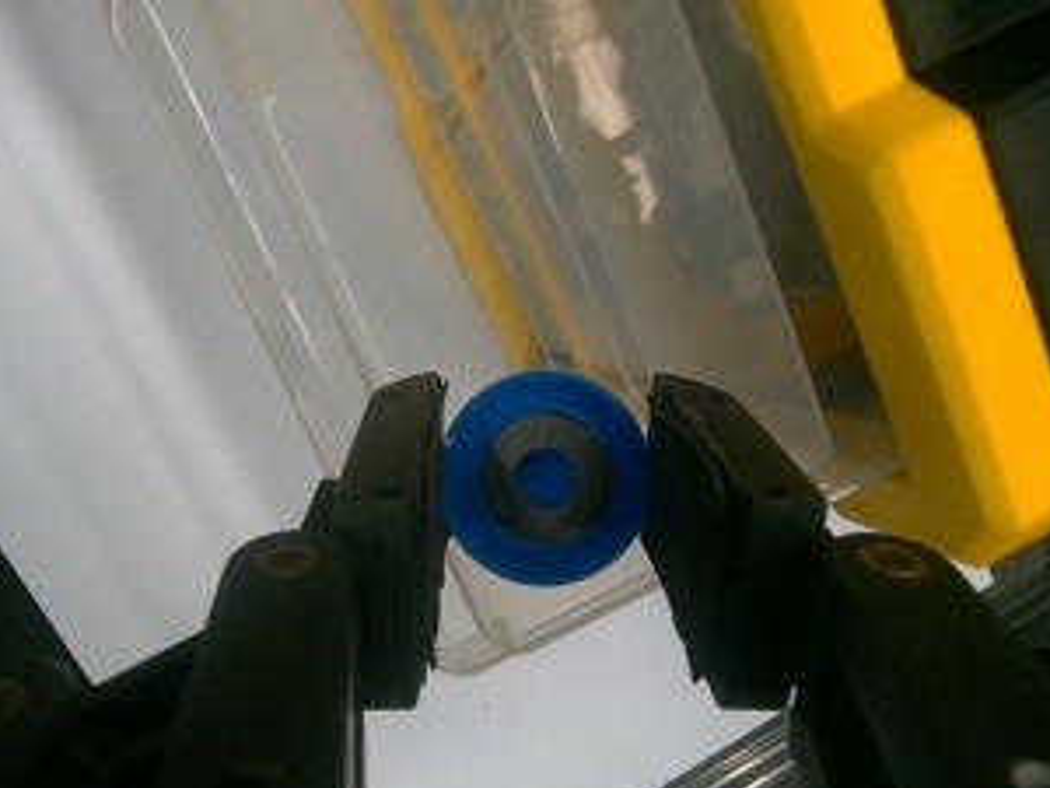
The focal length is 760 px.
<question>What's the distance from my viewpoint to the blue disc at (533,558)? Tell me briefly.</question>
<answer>In this image, the depth of the blue disc at (533,558) is roughly 3 in.</answer>
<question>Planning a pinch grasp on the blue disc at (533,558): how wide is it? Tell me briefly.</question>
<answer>For the blue disc at (533,558), the width is 1 in.</answer>
